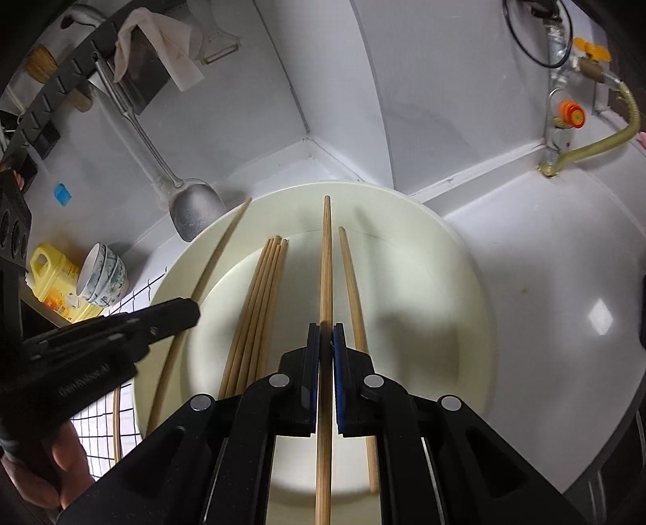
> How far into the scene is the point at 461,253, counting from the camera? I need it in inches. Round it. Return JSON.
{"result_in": 6}
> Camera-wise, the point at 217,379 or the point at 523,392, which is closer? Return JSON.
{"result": "point at 523,392"}
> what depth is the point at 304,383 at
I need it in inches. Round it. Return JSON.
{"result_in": 3}
